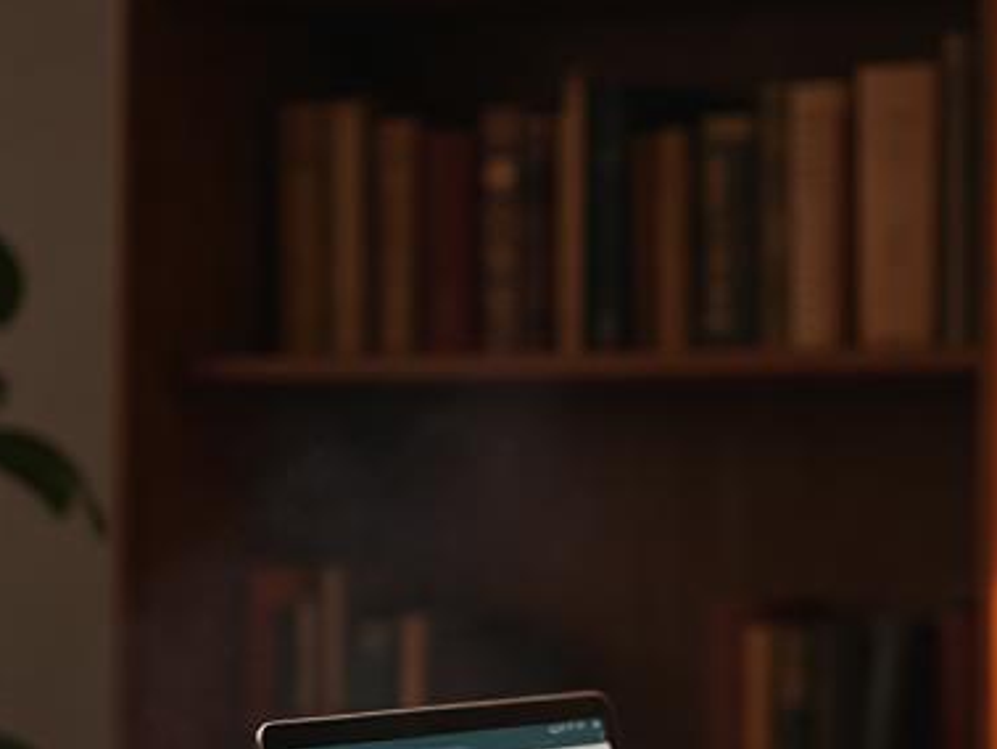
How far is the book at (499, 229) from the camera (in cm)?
331.6
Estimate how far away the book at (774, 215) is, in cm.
316.4
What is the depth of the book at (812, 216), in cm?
312.3
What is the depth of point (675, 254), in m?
3.211
